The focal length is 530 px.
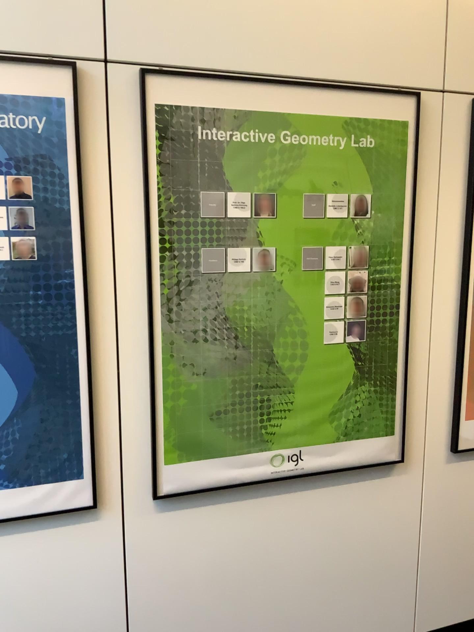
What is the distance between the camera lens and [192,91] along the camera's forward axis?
154 centimetres

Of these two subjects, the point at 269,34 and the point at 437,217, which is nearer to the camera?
the point at 269,34

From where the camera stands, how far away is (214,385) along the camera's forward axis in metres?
1.69

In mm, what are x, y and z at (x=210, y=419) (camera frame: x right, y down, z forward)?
(-84, 357, 1700)

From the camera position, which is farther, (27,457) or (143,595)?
(143,595)

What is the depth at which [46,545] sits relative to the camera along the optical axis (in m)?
1.62

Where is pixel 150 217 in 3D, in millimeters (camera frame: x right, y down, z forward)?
(-252, -271, 1554)

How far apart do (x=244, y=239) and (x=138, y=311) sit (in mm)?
396

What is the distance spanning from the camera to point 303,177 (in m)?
1.68

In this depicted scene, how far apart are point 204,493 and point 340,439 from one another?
51cm

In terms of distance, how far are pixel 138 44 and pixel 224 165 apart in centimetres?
41

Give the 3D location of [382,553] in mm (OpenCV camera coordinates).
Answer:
(561, 933, 2014)

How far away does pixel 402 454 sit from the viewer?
1.96 m

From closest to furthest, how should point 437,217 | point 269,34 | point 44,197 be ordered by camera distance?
point 44,197 → point 269,34 → point 437,217

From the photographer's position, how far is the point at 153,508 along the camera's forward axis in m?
1.71

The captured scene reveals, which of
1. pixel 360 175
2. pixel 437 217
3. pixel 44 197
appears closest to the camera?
pixel 44 197

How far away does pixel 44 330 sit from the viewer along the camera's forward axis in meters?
1.51

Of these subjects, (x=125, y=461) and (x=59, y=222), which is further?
(x=125, y=461)

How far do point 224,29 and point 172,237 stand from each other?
24.9 inches

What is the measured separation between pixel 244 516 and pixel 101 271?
0.96 meters

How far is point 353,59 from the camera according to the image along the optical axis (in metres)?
1.70

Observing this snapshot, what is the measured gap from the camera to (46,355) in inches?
59.8

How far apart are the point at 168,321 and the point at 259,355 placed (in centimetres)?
32
